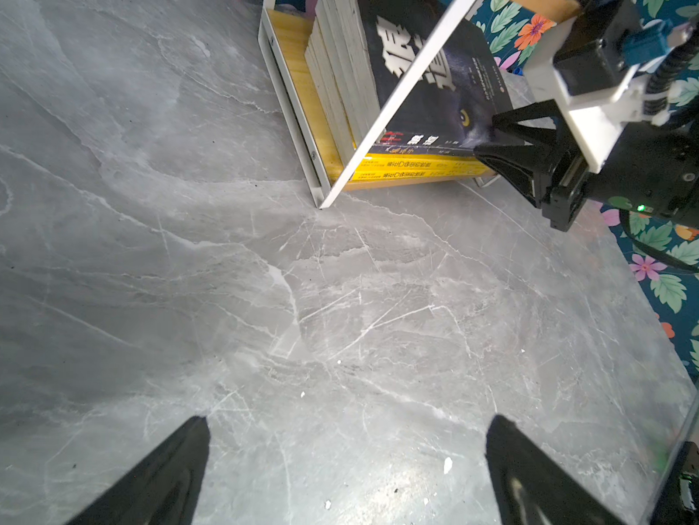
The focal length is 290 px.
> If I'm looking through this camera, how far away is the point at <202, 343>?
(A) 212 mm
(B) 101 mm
A
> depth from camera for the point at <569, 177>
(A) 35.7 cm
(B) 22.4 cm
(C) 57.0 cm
B
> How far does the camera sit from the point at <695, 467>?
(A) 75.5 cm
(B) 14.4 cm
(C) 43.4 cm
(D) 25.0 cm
C
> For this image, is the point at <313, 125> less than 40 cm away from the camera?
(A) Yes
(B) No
A
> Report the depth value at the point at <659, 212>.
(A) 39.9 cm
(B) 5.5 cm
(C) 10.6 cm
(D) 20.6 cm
D
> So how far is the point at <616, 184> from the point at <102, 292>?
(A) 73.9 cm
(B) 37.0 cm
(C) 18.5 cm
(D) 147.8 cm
B
